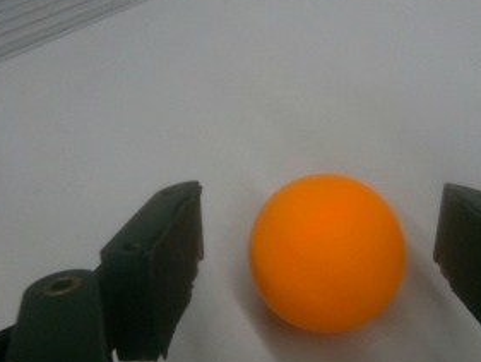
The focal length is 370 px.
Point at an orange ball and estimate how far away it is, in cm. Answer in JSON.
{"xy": [326, 254], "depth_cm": 8.8}
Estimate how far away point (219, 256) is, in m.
0.124
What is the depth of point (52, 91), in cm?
16.6
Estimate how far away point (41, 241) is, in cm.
12.9
